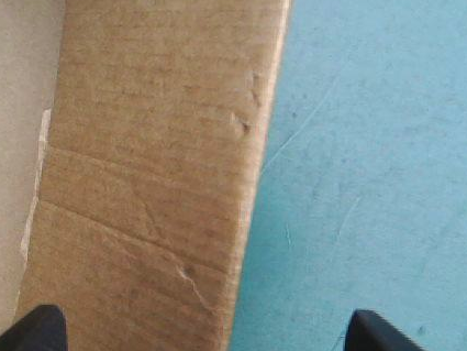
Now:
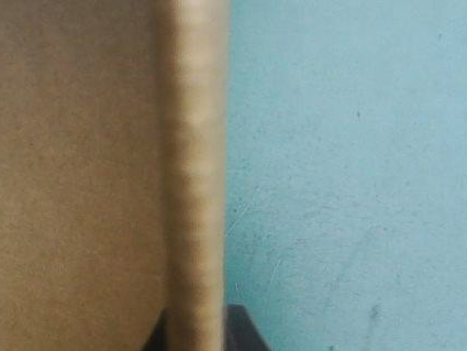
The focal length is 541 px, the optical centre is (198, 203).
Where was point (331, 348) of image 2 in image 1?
[421, 329]
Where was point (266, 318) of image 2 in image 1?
[330, 283]
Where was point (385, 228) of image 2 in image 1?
out of view
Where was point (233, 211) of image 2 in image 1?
[292, 117]
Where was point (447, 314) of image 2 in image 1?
out of view
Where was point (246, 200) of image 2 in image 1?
[314, 100]
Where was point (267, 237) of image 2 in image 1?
[342, 161]
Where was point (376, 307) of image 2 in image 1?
out of view
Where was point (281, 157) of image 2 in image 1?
[377, 30]
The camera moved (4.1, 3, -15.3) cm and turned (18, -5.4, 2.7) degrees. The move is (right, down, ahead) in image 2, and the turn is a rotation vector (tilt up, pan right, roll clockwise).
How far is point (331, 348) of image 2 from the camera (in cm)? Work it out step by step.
Match in image 1: (421, 329)
Lens distortion: small
Corrected for the turn = (421, 329) rotated by (-18, 5.4, -2.7) degrees = (531, 527)
Disparity in x = 531 - 331 = 200 px
Pixels from centre = 531 - 198 = 333 px
Depth = (focal length * move right - pixels from centre * move ahead) / disparity = (541 * 4.1 - 333 * (-15.3)) / 200 = (2218.1 - (-5094.9)) / 200 = 7313 / 200 = 36.6 cm
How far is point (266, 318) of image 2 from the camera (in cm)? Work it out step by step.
Match in image 1: (330, 283)
Lens distortion: small
Corrected for the turn = (330, 283) rotated by (-18, 5.4, -2.7) degrees = (411, 468)
Disparity in y = 468 - 318 = 150 px
Pixels from centre = 468 - 203 = 265 px
Depth = (focal length * move down - pixels from centre * move ahead) / disparity = (541 * 3 - 265 * (-15.3)) / 150 = (1623 - (-4054.5)) / 150 = 5677.5 / 150 = 37.9 cm
